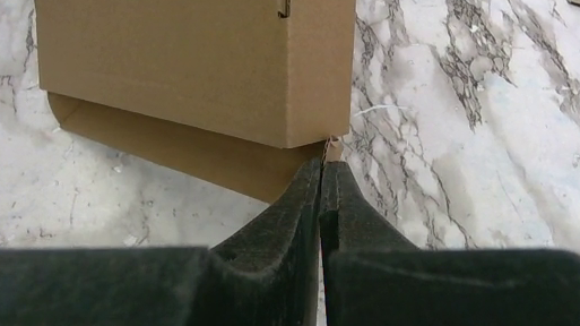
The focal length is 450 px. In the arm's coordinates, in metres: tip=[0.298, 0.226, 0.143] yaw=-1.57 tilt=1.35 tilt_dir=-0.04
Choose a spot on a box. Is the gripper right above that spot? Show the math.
Box: pixel (196, 10)
Going straight down, the gripper lands at: (283, 242)
Gap right in the image ≈ -0.049 m
Gap up in the image ≈ 0.056 m
Image right, in the arm's axes = (cos(yaw), sin(yaw)) = (cos(-1.57), sin(-1.57)) = (0.001, -1.000)
Image up, in the arm's axes = (-sin(yaw), cos(yaw)) = (1.000, 0.001)
Move = gap right × image right + gap up × image up = -0.049 × (0.001, -1.000) + 0.056 × (1.000, 0.001) = (0.056, 0.049) m
Goal = tip + move = (0.298, 0.226) + (0.056, 0.049) = (0.354, 0.275) m
Distance to move = √(0.056² + 0.049²) = 0.074 m
Lined up (within 0.02 m)? 0.074 ≥ 0.02, so no
